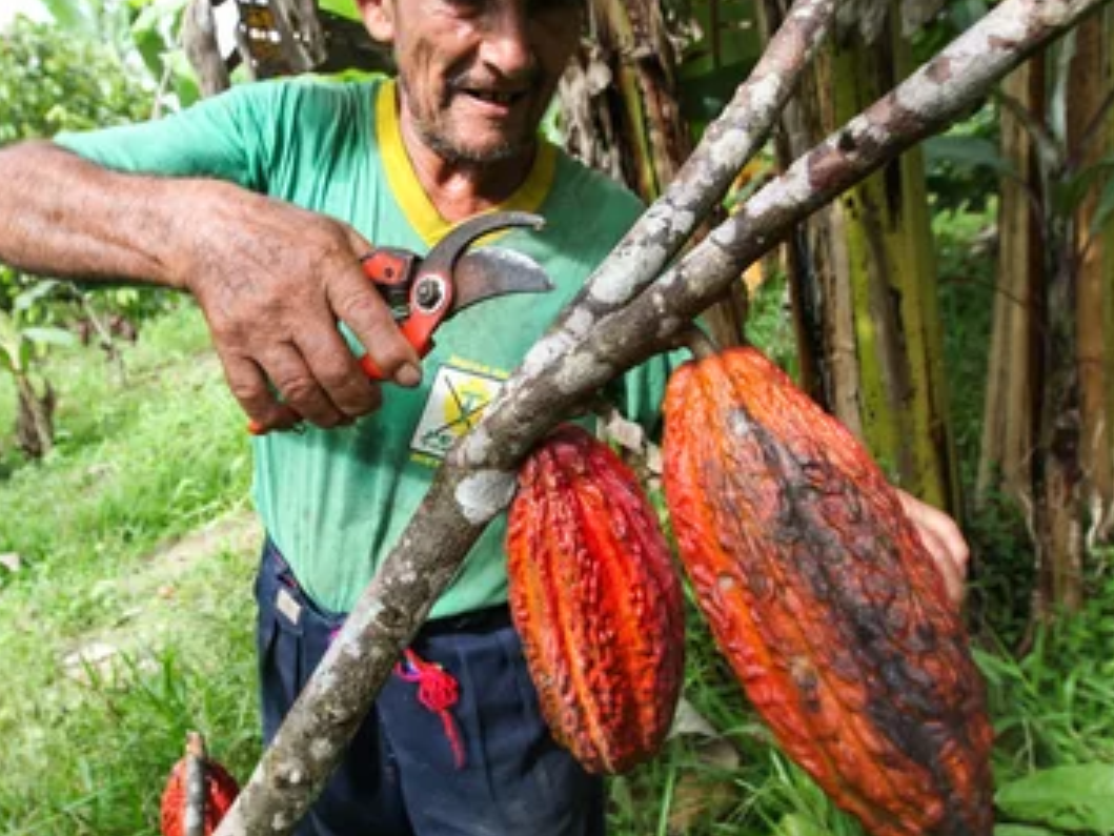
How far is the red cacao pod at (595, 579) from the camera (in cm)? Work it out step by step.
Endpoints: (549, 438), (648, 760)
Actual size: about 21.5 cm
Size in the image = sqrt((648 - 549)^2 + (760 - 438)^2) = 337 px
Focal length: about 1010 px
Depth = focal length * actual size / size in the image = 1010 * 21.5 / 337 = 64.4 cm
